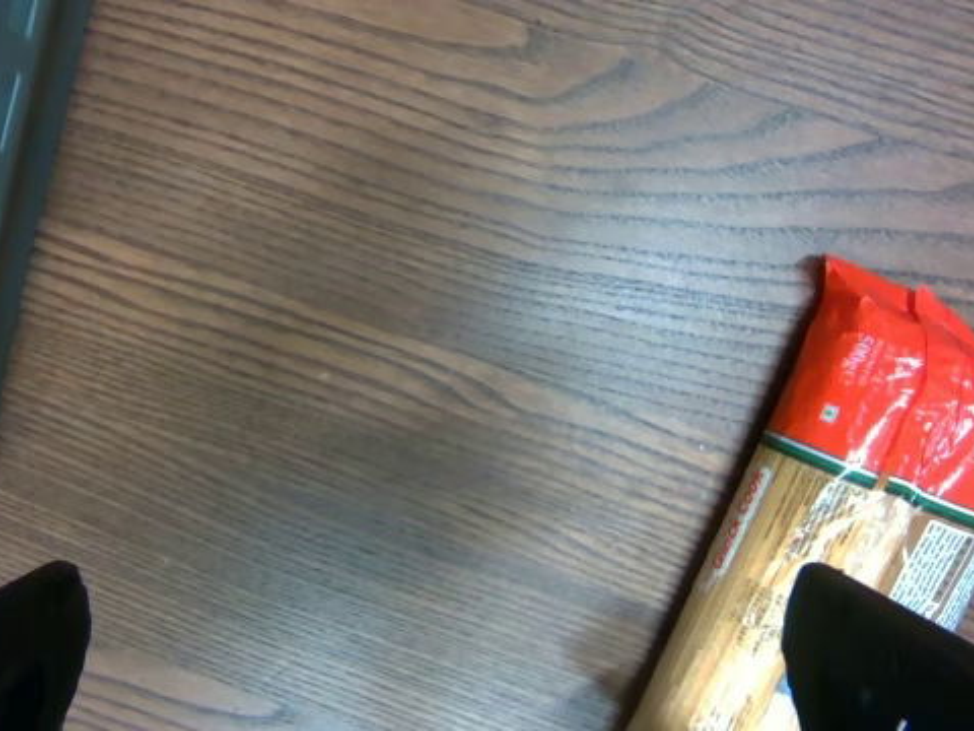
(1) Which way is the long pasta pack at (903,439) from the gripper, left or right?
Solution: Right
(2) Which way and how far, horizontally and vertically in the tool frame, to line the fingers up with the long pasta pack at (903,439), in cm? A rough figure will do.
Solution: 16 cm to the right / 4 cm down
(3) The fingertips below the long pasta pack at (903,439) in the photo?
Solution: Yes
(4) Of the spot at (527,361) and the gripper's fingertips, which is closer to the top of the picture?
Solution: The spot at (527,361)
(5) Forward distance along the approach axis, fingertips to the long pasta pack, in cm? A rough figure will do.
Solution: About 11 cm
